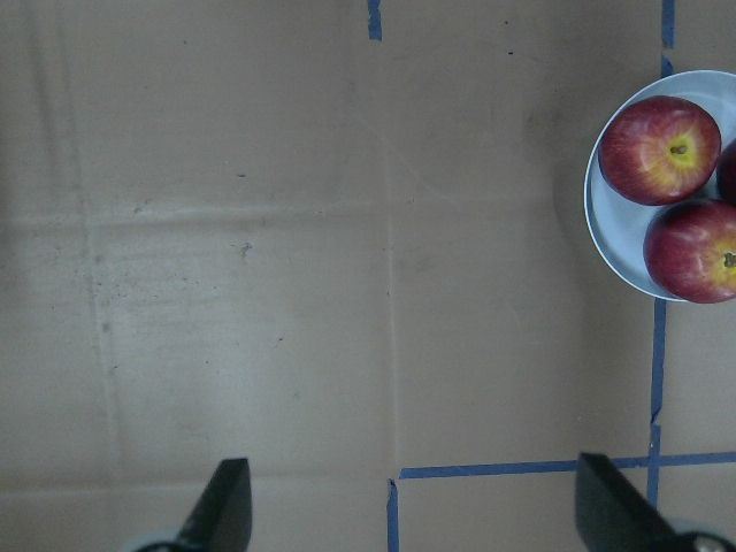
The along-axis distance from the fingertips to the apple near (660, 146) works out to 224mm.
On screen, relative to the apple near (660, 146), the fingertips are lower.
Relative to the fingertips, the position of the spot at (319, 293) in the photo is higher.
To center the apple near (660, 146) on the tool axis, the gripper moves 187mm to the right and 126mm up.
